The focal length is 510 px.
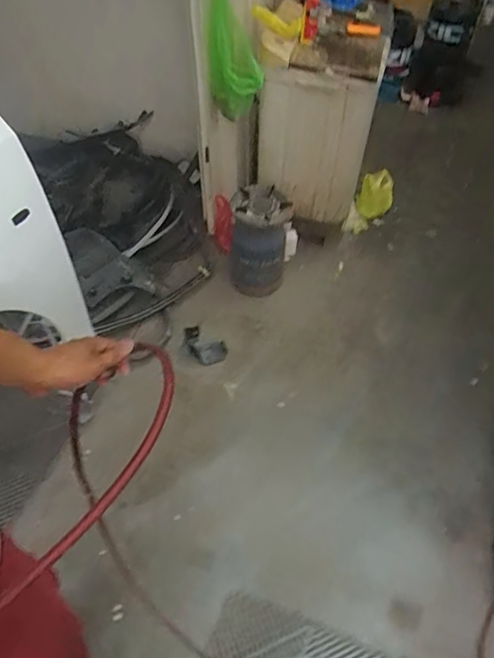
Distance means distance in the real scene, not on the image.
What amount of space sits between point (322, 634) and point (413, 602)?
0.24m

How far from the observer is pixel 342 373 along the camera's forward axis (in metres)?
1.79

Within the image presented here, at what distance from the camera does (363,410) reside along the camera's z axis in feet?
5.57

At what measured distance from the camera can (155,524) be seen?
4.570 feet

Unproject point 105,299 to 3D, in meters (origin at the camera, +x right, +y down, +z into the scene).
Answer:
(-0.502, -0.107, 1.786)

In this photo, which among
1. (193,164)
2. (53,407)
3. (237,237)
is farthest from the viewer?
(193,164)

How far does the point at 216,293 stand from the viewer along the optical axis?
6.093 feet

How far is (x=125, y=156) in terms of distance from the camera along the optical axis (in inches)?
83.76

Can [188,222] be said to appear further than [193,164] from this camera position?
Yes

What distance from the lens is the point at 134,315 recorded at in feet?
5.75

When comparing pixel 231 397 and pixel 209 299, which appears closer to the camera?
pixel 231 397

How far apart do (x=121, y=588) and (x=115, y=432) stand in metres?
0.40

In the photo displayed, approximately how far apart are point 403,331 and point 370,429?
447mm

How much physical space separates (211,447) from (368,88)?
1183mm

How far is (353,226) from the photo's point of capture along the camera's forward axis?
2188mm

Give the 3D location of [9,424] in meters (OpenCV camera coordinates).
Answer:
(-0.674, 0.268, 1.458)

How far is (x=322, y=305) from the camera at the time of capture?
75.99 inches

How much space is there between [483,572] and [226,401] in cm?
82.3

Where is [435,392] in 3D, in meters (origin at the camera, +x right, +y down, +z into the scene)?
(0.639, 0.213, 1.728)

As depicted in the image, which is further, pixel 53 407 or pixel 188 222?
pixel 188 222

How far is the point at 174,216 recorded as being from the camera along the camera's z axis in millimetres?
2092

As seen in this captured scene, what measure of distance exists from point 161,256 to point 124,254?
15.0 cm

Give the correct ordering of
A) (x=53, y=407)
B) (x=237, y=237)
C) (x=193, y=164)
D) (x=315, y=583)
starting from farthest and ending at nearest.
(x=193, y=164) → (x=237, y=237) → (x=53, y=407) → (x=315, y=583)
